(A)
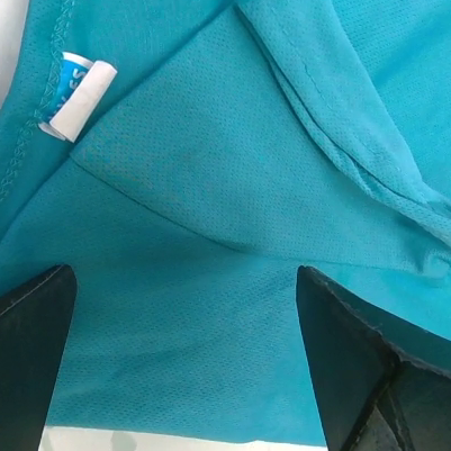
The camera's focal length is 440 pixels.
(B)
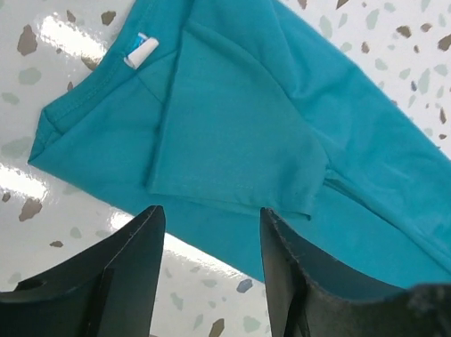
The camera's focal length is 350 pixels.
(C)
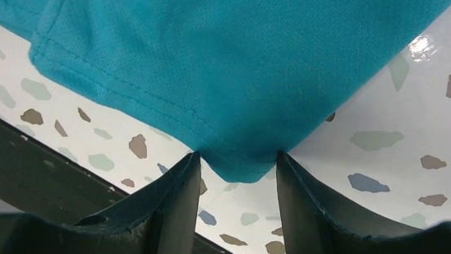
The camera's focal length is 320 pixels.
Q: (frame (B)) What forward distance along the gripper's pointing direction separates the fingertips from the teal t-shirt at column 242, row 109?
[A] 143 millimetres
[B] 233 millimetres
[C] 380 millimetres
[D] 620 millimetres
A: A
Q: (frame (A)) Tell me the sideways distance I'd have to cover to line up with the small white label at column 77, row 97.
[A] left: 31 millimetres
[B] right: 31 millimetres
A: A
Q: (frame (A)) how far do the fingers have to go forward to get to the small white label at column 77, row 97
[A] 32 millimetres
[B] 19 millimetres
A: A
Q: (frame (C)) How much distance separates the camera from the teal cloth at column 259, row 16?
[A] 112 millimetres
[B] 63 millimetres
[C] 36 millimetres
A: A
